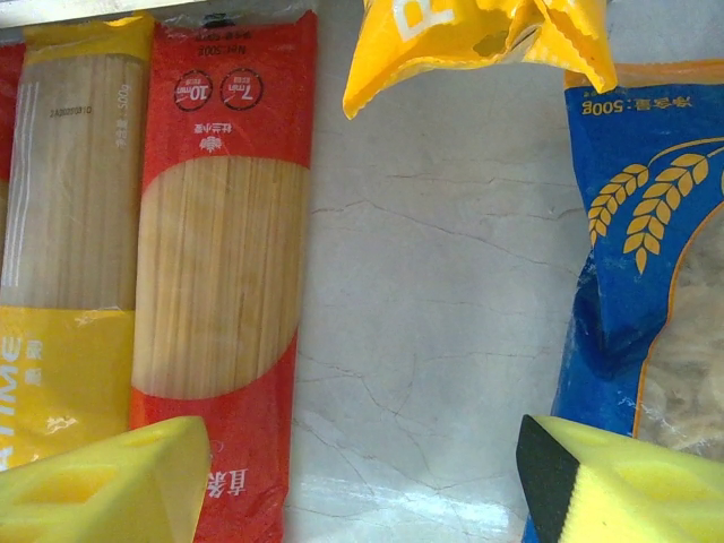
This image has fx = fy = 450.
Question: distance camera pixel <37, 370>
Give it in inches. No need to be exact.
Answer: The camera is 9 in from pixel <37, 370>.

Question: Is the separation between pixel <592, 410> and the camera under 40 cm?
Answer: Yes.

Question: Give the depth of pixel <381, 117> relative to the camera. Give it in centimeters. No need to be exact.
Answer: That's 22 cm.

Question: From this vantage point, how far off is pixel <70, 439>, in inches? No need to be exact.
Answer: Around 9 in.

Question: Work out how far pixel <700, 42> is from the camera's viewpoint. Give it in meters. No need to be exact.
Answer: 0.19 m from the camera.

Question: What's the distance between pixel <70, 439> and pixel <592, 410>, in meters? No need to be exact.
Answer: About 0.23 m.

